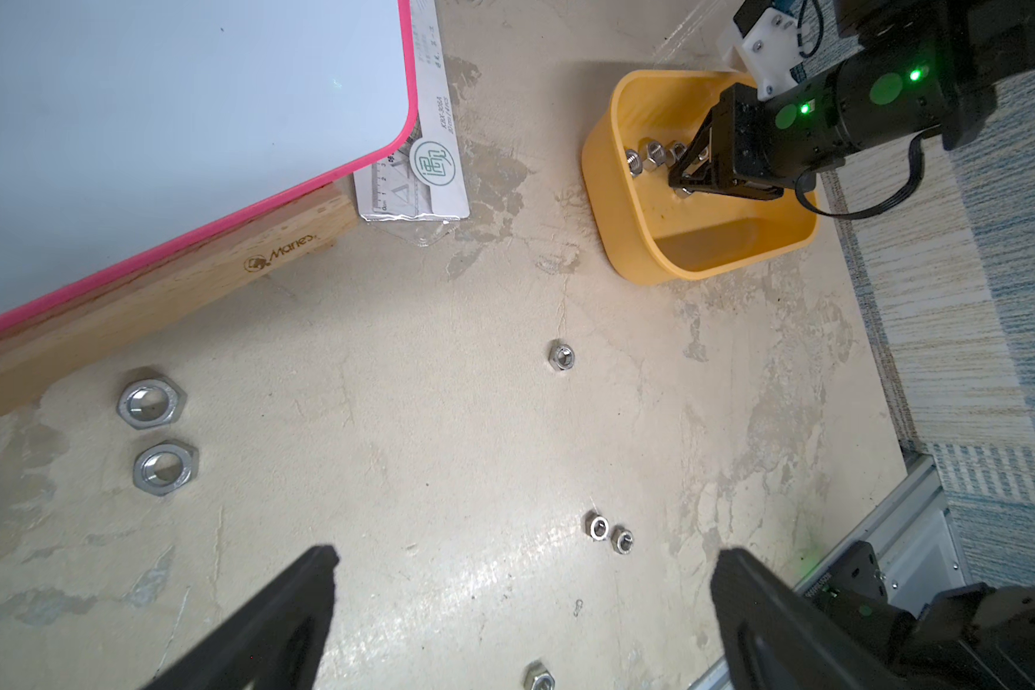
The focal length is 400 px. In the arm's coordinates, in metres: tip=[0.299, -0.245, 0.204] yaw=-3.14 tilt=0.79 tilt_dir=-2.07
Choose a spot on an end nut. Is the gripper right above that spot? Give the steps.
End nut: pixel (163, 464)
Going straight down, the gripper lands at: (411, 481)
Error right in the image ≈ -0.127 m
Error up in the image ≈ 0.014 m
Image right, in the arm's axes = (cos(yaw), sin(yaw)) = (cos(-3.14), sin(-3.14)) = (-1.000, -0.002)
Image up, in the arm's axes = (-sin(yaw), cos(yaw)) = (0.002, -1.000)
Move = error right · image right + error up · image up = -0.127 · (-1.000, -0.002) + 0.014 · (0.002, -1.000) = (0.127, -0.014) m
Goal = tip + move = (0.299, -0.245) + (0.127, -0.014) = (0.426, -0.259) m
Distance to move = √(0.127² + (-0.014)²) = 0.128 m
Lined up (within 0.02 m)? 0.128 ≥ 0.02, so no
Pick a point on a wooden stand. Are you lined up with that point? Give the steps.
Wooden stand: pixel (73, 334)
Going straight down, the gripper lands at: (411, 481)
Error right in the image ≈ -0.144 m
Error up in the image ≈ 0.065 m
Image right, in the arm's axes = (cos(yaw), sin(yaw)) = (cos(-3.14), sin(-3.14)) = (-1.000, -0.002)
Image up, in the arm's axes = (-sin(yaw), cos(yaw)) = (0.002, -1.000)
Move = error right · image right + error up · image up = -0.144 · (-1.000, -0.002) + 0.065 · (0.002, -1.000) = (0.144, -0.065) m
Goal = tip + move = (0.299, -0.245) + (0.144, -0.065) = (0.443, -0.310) m
Distance to move = √(0.144² + (-0.065)²) = 0.158 m
Lined up (within 0.02 m)? 0.158 ≥ 0.02, so no
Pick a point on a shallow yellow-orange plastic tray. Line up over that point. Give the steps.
Shallow yellow-orange plastic tray: pixel (668, 236)
Going straight down, the gripper lands at: (411, 481)
Error right in the image ≈ 0.227 m
Error up in the image ≈ 0.203 m
Image right, in the arm's axes = (cos(yaw), sin(yaw)) = (cos(-3.14), sin(-3.14)) = (-1.000, -0.002)
Image up, in the arm's axes = (-sin(yaw), cos(yaw)) = (0.002, -1.000)
Move = error right · image right + error up · image up = 0.227 · (-1.000, -0.002) + 0.203 · (0.002, -1.000) = (-0.227, -0.203) m
Goal = tip + move = (0.299, -0.245) + (-0.227, -0.203) = (0.072, -0.448) m
Distance to move = √((-0.227)² + (-0.203)²) = 0.305 m
Already lined up (within 0.02 m)? 0.305 ≥ 0.02, so no
